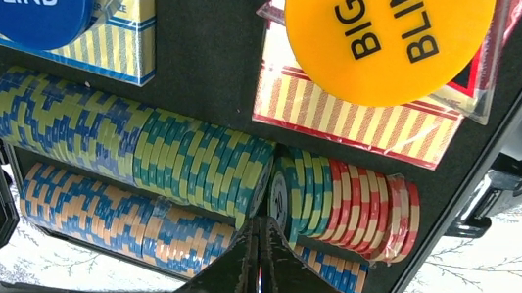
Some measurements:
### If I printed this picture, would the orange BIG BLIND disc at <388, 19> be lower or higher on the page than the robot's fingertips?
Higher.

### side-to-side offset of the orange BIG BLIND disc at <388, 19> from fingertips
3.2 cm to the right.

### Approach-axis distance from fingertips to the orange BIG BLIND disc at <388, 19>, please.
0.7 cm.

